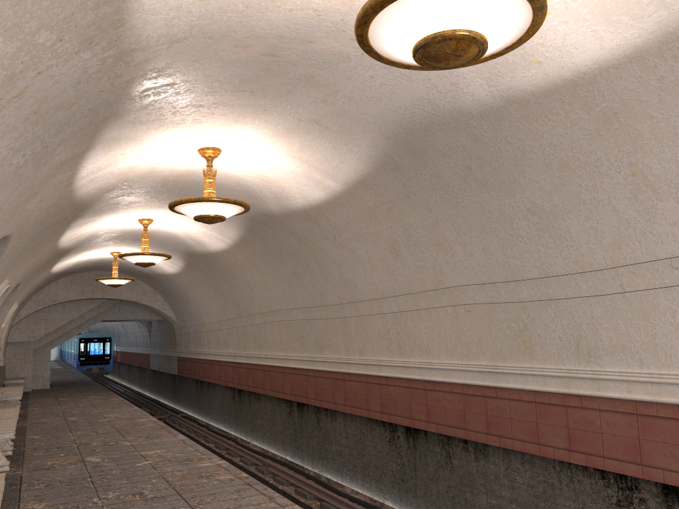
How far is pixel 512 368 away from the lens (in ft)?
21.5

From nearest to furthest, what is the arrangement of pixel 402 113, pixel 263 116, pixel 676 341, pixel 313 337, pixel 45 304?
pixel 676 341, pixel 402 113, pixel 263 116, pixel 313 337, pixel 45 304

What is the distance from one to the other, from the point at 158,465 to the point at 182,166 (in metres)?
4.01

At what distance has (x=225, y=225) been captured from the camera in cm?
1121

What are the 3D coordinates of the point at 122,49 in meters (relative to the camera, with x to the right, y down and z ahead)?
(-1.43, -1.35, 3.88)

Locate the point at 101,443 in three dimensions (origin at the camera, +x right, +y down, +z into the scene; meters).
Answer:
(-3.84, 3.05, 9.48)

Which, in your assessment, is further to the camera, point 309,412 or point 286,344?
point 286,344

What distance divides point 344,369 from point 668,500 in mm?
5758

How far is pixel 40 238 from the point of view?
8979 mm

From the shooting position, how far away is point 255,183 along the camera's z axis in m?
8.71

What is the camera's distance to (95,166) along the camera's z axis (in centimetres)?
669

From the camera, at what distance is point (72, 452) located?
8.76 meters

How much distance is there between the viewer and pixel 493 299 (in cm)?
675

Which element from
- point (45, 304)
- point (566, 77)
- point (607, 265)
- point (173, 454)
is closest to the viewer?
point (566, 77)

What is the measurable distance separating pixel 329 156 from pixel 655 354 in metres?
4.07

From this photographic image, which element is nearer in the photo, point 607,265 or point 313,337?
point 607,265

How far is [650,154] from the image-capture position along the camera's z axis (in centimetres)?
454

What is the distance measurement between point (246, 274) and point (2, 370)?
33.3ft

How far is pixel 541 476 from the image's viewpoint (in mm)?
6314

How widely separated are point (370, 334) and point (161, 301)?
44.4ft

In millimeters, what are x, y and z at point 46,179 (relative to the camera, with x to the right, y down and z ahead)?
(-2887, -736, 5799)

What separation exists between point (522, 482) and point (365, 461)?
3562 mm

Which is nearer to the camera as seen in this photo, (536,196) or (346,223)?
(536,196)
